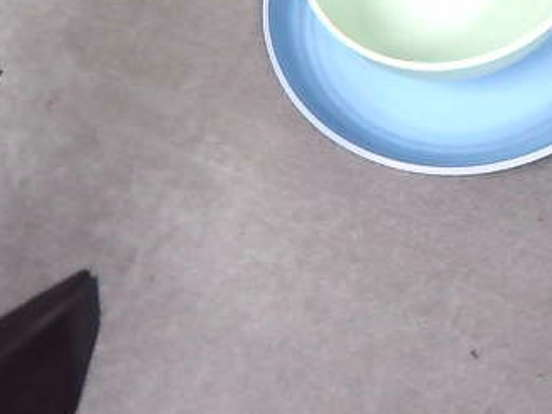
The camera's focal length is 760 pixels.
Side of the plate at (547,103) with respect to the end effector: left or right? Right
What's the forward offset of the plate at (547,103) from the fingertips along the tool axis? 9.3 in
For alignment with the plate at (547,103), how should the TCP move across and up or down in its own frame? 4.0 in right; 2.2 in down
